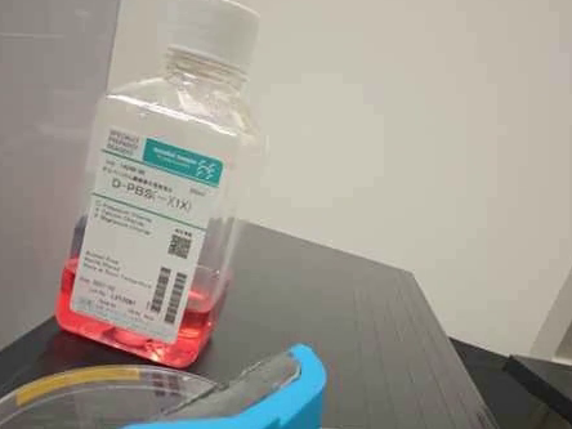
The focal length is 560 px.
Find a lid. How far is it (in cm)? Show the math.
Pixel: (215, 28)
Edge pixels: (174, 15), (256, 41)
Span in the image = sqrt((256 - 174)**2 + (41 - 15)**2) = 86 px
True span ~ 3.8 cm
Distance = focal length * true span / span in the image = 560 * 3.8 / 86 = 24.7 cm
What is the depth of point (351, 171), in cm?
98.9
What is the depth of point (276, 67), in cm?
96.6
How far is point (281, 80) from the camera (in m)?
0.970
